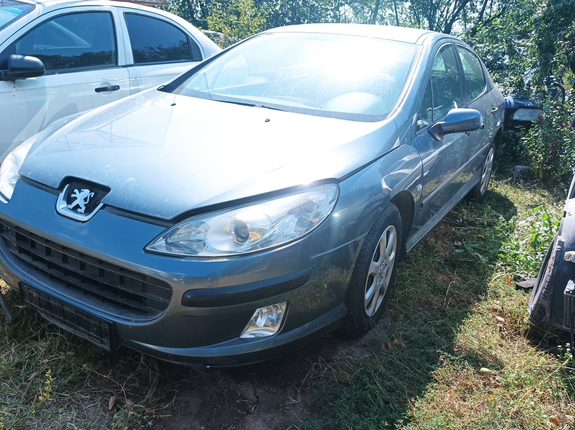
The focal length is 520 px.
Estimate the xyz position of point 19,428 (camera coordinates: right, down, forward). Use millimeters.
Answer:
(-1103, 879, 2133)

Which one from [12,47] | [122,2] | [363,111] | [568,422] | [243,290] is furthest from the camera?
[122,2]

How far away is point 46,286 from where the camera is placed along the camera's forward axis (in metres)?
2.25

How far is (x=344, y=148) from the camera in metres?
2.51

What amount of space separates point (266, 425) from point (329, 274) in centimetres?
71

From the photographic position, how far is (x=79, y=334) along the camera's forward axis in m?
2.23

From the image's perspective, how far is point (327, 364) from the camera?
2.64 m

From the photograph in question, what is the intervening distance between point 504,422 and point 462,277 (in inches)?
58.7

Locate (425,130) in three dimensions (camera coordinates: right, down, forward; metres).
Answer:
(0.83, -0.51, 3.16)

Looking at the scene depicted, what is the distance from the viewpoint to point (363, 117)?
2852 mm

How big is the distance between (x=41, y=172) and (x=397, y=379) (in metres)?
1.96

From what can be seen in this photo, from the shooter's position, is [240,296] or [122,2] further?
[122,2]

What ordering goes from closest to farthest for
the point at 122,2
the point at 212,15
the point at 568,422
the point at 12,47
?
the point at 568,422
the point at 12,47
the point at 122,2
the point at 212,15

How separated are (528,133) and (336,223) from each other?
508cm

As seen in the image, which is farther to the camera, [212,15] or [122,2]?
[212,15]

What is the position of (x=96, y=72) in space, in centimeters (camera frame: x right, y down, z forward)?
(-155, -116, 422)

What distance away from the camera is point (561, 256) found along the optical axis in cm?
263

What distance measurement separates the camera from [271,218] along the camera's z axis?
2126 mm

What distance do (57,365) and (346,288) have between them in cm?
141

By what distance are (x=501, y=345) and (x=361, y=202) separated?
1.30m

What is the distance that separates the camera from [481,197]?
5.25m

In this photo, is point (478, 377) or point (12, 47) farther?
point (12, 47)

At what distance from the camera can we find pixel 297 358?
2671 millimetres
